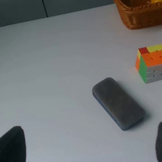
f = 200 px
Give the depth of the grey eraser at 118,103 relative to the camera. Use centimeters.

That's 40.5 centimeters.

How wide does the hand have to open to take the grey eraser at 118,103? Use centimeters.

5.6 centimeters or so.

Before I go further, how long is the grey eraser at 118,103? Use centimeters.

Around 11.3 centimeters long.

